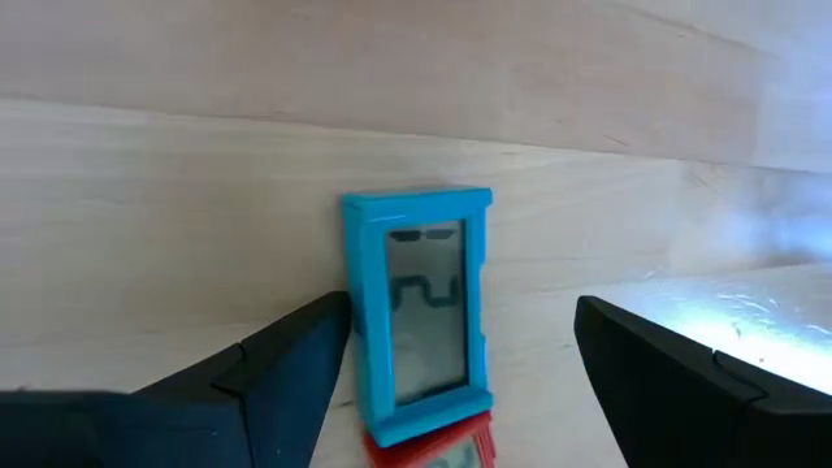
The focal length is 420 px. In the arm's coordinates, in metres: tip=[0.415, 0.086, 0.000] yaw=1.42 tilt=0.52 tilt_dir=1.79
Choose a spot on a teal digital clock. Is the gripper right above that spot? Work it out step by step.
Teal digital clock: at (423, 306)
Spot straight below the gripper: (458, 311)
Gap right in the image: about -0.012 m
Gap up in the image: about 0.004 m
Image right, in the arm's axes = (cos(yaw), sin(yaw)) = (cos(1.42), sin(1.42)) = (0.150, 0.989)
Image up, in the arm's axes = (-sin(yaw), cos(yaw)) = (-0.989, 0.150)
Move = gap right * image right + gap up * image up = -0.012 * (0.150, 0.989) + 0.004 * (-0.989, 0.150) = (-0.006, -0.011) m
Goal = tip + move = (0.415, 0.086) + (-0.006, -0.011) = (0.409, 0.075) m
Distance to move = sqrt((-0.006)^2 + (-0.011)^2) = 0.013 m
Lined up (within 0.02 m)? 0.013 < 0.02, so yes
